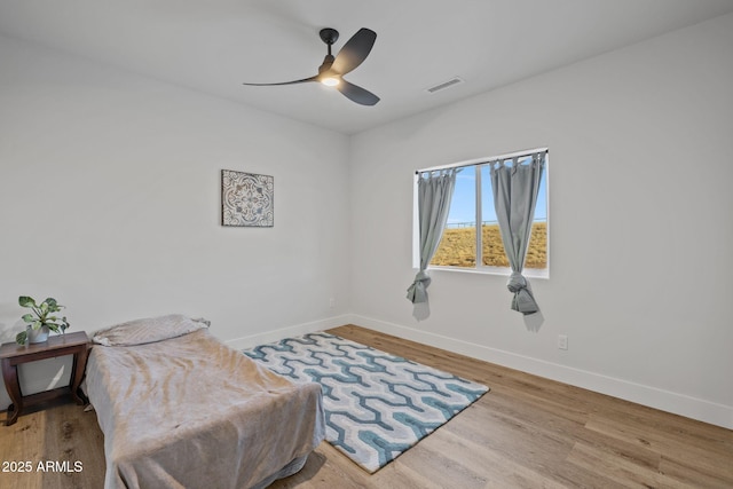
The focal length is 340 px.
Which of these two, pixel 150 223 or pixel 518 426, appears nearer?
pixel 518 426

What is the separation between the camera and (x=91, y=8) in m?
2.18

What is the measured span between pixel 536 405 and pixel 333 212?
3165 mm

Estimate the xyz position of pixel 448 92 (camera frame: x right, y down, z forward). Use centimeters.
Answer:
(82, -152, 339)

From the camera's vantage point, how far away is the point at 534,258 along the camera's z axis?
10.4ft

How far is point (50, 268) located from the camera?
8.63 feet

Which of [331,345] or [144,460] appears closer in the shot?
[144,460]

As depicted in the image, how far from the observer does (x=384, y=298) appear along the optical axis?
14.4ft

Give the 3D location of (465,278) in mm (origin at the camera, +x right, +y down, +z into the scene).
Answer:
(1045, 362, 3590)

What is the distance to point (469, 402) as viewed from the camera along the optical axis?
8.40ft

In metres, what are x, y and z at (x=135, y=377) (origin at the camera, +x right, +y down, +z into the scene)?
(-1.42, 0.82, 2.09)

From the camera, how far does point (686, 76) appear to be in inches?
93.5

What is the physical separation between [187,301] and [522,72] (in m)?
3.78

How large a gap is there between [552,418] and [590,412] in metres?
0.32

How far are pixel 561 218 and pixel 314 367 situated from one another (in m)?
2.60

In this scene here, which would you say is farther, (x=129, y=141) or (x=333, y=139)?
(x=333, y=139)

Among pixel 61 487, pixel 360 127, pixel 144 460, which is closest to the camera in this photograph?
pixel 144 460

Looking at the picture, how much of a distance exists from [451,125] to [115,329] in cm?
367

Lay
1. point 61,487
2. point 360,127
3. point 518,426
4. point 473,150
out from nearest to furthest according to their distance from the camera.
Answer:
1. point 61,487
2. point 518,426
3. point 473,150
4. point 360,127

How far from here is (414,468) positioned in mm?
1850

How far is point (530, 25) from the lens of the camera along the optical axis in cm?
233

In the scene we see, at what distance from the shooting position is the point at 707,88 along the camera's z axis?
2305 mm

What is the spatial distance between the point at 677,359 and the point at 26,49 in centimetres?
526
